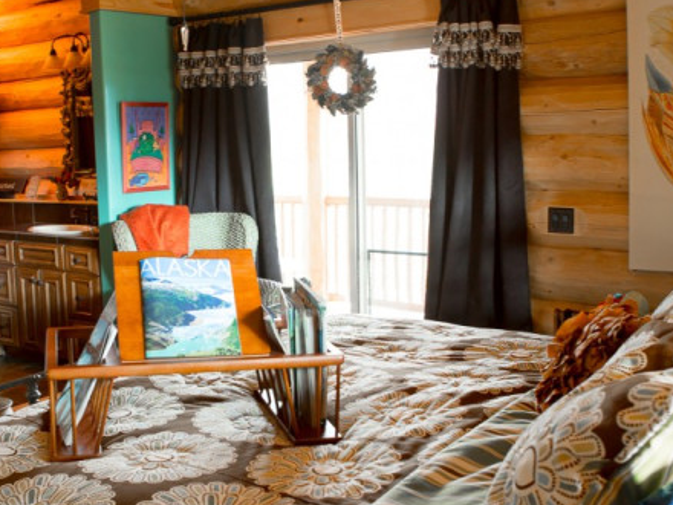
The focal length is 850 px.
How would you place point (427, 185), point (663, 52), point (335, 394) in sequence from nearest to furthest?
point (335, 394), point (663, 52), point (427, 185)

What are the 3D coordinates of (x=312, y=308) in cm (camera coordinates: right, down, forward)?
(-6, 14, 217)

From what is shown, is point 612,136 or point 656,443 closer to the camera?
point 656,443

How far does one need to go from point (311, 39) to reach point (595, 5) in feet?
5.30

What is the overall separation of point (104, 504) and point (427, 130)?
11.4 ft

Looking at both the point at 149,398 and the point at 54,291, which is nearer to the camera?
the point at 149,398

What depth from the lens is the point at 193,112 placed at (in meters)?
5.28

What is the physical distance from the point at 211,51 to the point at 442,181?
1.75 meters

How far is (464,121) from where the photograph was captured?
13.8 feet

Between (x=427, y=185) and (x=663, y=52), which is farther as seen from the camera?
(x=427, y=185)

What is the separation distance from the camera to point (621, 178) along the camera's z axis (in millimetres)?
3937

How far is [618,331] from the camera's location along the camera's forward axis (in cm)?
211

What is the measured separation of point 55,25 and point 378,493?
516 centimetres

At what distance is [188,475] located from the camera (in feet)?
5.94

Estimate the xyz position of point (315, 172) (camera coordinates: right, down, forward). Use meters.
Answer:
(-0.14, -0.54, 5.65)

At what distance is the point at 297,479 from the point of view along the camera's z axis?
1.81 meters

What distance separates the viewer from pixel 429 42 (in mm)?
4502

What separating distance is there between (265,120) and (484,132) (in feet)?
4.81

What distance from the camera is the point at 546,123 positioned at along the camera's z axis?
13.5 ft

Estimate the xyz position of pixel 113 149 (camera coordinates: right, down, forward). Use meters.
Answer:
(-1.37, -0.64, 5.09)

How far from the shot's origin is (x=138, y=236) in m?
5.08

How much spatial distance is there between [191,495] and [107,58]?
386 cm

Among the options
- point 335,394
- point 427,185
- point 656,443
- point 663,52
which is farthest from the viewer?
point 427,185
